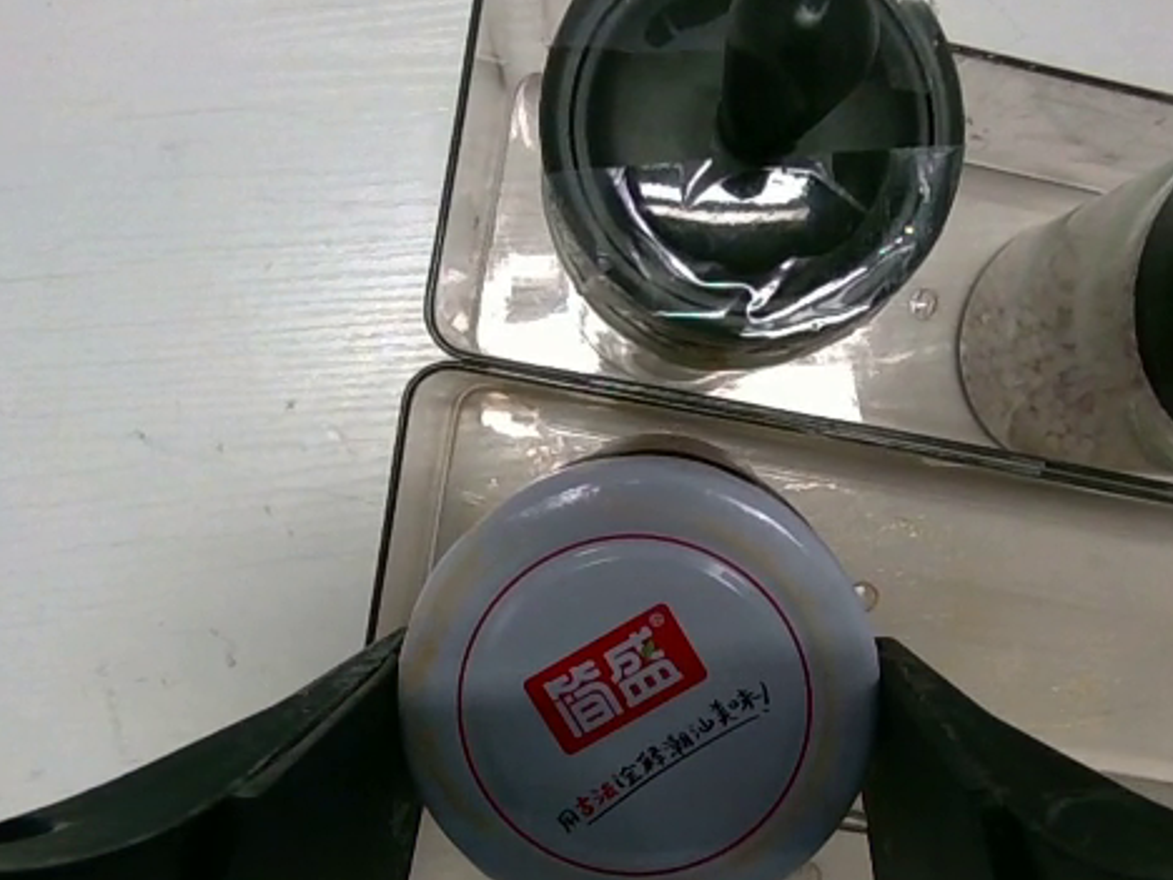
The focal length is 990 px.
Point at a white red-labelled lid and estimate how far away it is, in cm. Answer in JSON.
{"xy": [640, 655], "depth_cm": 11.9}
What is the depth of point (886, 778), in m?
0.124
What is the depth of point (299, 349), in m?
0.244
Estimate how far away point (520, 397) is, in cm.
24.8
